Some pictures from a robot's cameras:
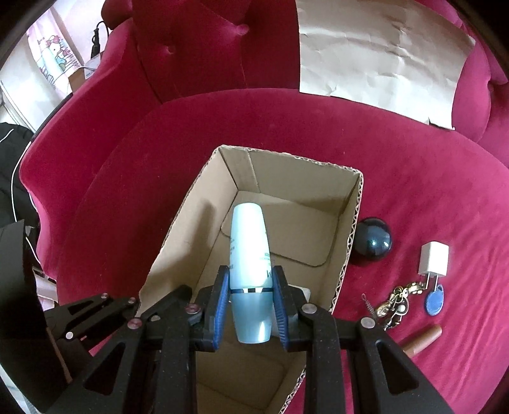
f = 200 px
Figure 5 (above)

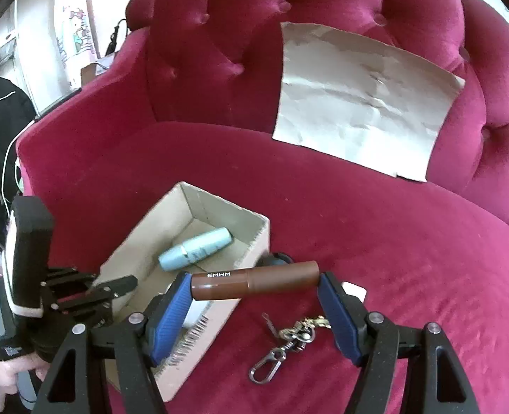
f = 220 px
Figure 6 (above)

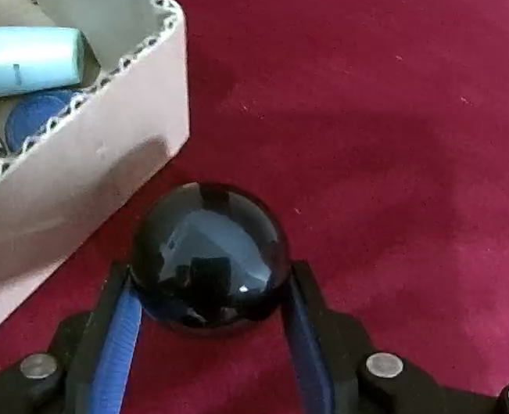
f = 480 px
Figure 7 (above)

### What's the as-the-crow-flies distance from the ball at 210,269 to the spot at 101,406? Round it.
About 0.04 m.

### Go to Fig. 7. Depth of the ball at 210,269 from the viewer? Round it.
About 0.10 m.

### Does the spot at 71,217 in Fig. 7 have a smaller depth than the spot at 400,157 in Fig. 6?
Yes.

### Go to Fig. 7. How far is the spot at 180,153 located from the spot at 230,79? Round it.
About 0.03 m.

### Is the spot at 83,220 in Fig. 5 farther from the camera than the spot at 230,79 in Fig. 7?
Yes.

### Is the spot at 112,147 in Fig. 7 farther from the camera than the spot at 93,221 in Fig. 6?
No.

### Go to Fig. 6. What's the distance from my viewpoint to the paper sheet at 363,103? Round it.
About 0.31 m.

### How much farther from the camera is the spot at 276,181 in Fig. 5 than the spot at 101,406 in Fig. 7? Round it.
0.10 m.

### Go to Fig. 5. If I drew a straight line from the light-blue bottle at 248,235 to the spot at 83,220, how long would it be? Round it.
About 0.36 m.

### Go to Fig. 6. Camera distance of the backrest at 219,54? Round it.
About 0.38 m.

